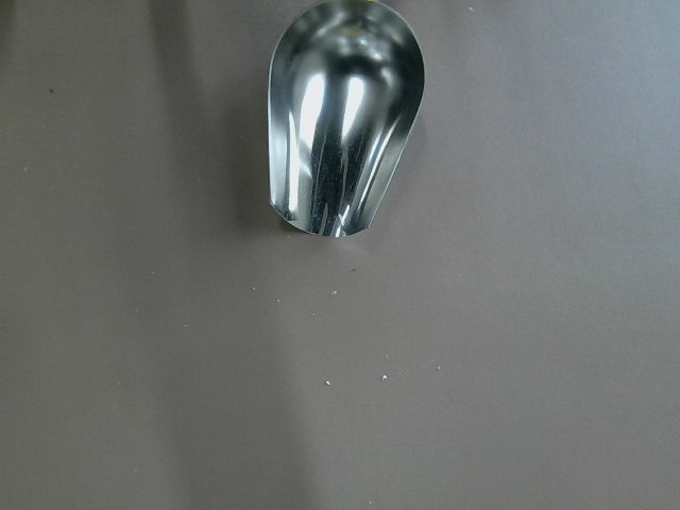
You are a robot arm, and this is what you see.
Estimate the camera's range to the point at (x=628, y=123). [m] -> 0.345 metres
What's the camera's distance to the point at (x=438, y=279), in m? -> 0.344 metres
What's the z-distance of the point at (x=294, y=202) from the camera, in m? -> 0.326 metres
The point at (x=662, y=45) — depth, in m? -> 0.346 metres
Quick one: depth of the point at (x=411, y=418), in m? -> 0.343 metres
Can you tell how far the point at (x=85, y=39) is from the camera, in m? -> 0.347 metres
